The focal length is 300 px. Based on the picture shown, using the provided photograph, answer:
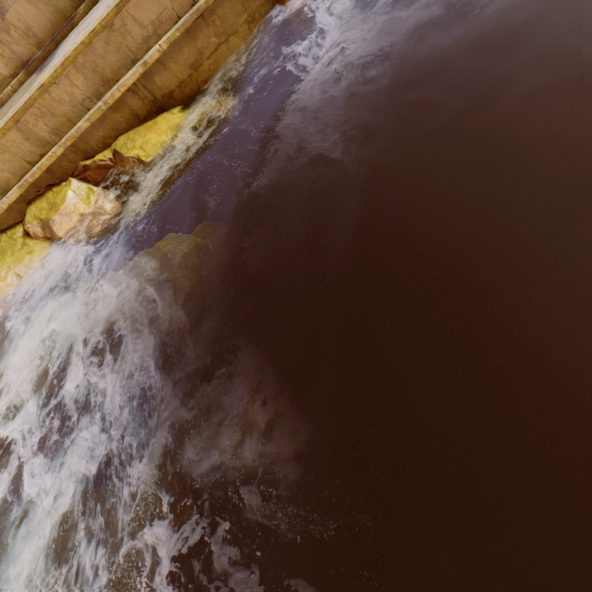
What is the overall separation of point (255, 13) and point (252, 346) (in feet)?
19.1

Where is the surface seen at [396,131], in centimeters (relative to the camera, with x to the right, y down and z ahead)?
(139, -228, 411)

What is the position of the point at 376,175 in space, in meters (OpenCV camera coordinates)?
(1.08, -1.61, 3.96)

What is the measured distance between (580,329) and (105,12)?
23.8 ft

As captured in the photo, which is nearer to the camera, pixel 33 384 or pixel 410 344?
pixel 410 344

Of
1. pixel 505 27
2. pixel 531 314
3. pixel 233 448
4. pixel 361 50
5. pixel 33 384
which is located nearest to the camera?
pixel 531 314

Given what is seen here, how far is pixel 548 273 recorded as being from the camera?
260 centimetres

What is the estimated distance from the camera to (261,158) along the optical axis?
538cm

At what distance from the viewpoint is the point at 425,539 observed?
227cm

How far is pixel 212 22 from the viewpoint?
509 cm

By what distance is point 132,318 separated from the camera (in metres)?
4.30

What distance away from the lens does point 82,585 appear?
291 centimetres

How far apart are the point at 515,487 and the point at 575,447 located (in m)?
0.51

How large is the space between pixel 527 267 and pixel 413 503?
7.45 ft

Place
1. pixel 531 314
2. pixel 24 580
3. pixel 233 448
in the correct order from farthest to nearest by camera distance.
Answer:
1. pixel 24 580
2. pixel 233 448
3. pixel 531 314

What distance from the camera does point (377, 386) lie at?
288 centimetres

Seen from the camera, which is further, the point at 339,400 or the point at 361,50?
the point at 361,50

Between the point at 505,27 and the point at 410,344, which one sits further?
the point at 505,27

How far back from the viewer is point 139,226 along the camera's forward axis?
21.1 feet

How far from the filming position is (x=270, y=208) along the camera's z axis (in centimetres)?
470

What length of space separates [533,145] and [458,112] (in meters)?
1.07

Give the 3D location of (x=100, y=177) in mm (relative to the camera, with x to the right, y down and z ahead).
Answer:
(-3968, -2411, 6004)

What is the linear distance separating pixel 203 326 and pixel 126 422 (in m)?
1.68
